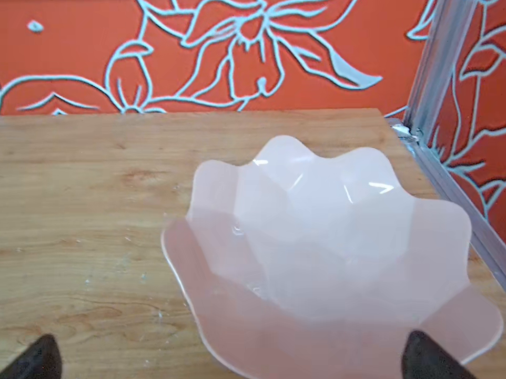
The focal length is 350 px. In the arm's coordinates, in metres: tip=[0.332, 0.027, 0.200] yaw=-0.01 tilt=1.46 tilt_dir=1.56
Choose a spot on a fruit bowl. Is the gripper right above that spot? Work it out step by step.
Fruit bowl: pixel (313, 237)
Where the gripper would land: below the image
Error right in the image ≈ 0.082 m
Error up in the image ≈ 0.208 m
Image right, in the arm's axes = (cos(yaw), sin(yaw)) = (cos(-0.01), sin(-0.01)) = (1.000, -0.010)
Image up, in the arm's axes = (-sin(yaw), cos(yaw)) = (0.010, 1.000)
Move = error right × image right + error up × image up = 0.082 × (1.000, -0.010) + 0.208 × (0.010, 1.000) = (0.084, 0.207) m
Goal = tip + move = (0.332, 0.027) + (0.084, 0.207) = (0.416, 0.234) m
Length of the move = √(0.084² + 0.207²) = 0.223 m
Lined up (within 0.02 m)? 0.223 ≥ 0.02, so no
